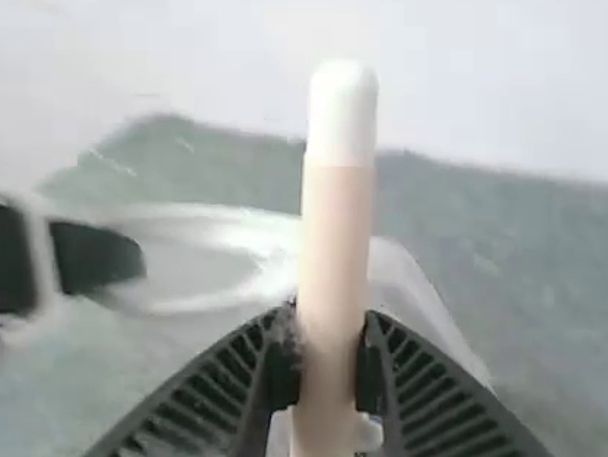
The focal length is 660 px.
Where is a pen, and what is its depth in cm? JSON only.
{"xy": [334, 219], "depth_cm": 12.0}
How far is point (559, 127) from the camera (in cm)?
62.4
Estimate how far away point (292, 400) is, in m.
0.126
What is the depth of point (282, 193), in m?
0.679
